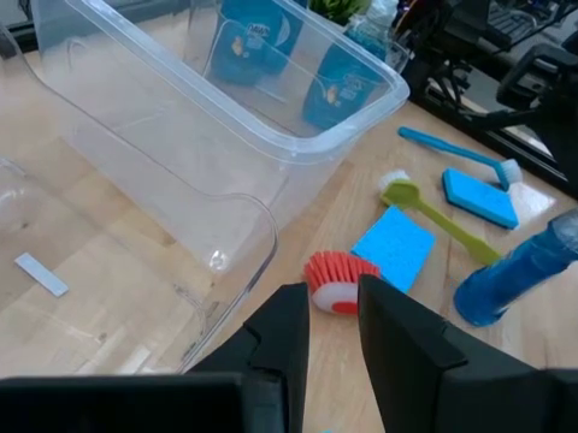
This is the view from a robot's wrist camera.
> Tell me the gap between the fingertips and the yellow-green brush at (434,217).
Approx. 37.6 cm.
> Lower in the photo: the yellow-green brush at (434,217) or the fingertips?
The fingertips.
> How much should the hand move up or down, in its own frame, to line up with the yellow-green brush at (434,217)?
Down: 9.5 cm.
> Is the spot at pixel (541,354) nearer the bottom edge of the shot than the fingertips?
Yes.
